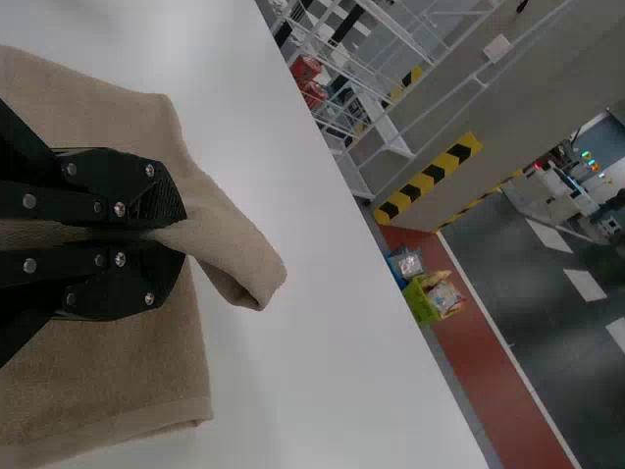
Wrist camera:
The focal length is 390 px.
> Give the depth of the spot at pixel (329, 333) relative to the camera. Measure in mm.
466 mm
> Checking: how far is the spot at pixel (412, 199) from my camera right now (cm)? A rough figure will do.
247 cm
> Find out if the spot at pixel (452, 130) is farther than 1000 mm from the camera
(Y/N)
Y
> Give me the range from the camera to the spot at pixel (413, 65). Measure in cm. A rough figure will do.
248 cm
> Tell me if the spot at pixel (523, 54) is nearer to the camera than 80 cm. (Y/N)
N
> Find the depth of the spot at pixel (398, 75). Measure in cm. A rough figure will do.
253 cm
